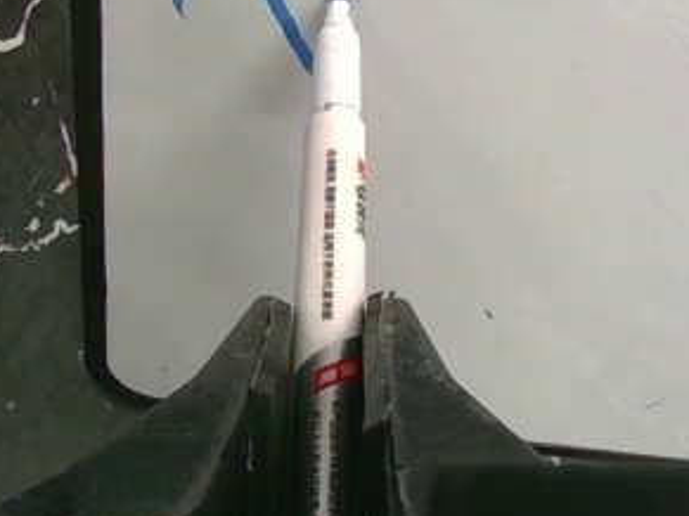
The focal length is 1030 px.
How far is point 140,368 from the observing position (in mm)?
285

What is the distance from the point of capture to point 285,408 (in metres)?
0.132

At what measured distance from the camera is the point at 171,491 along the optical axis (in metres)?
0.083

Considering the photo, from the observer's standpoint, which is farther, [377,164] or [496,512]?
[377,164]

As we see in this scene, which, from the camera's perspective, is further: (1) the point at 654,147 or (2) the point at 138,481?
(1) the point at 654,147

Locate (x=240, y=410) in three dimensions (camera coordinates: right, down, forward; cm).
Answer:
(-1.0, 1.5, 10.2)

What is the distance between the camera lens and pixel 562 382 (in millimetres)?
283

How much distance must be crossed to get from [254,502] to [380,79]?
0.120 meters

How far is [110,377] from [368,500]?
188mm

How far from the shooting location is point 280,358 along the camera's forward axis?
5.01 inches

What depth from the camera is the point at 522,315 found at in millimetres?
260

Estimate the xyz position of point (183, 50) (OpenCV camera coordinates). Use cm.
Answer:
(-3.1, -4.1, 20.1)

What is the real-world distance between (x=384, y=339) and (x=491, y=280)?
131 mm

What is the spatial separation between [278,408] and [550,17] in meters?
0.105

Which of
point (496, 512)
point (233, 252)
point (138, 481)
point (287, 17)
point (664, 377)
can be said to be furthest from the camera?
point (664, 377)

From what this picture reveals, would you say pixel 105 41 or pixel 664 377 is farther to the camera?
pixel 664 377

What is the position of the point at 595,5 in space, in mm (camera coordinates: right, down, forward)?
(47, -47, 188)

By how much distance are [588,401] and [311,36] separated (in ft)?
0.476

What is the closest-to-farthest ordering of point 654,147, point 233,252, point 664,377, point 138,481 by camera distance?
1. point 138,481
2. point 654,147
3. point 233,252
4. point 664,377

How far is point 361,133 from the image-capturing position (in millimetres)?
164

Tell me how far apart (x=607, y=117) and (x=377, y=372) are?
118 millimetres

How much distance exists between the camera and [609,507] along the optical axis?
34mm

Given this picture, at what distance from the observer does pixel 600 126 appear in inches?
8.34
